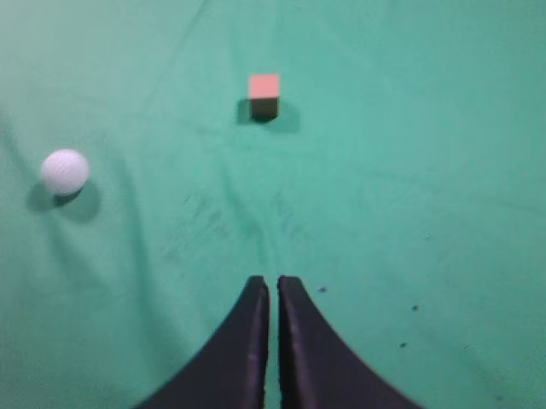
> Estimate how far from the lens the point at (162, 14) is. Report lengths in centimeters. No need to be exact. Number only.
55
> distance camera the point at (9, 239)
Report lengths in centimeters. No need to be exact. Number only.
39
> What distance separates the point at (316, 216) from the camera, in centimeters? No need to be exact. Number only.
39
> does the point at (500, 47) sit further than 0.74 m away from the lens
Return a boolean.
false
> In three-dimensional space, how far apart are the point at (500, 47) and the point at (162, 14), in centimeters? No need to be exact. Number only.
42
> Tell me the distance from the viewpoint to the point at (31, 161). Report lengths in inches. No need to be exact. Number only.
17
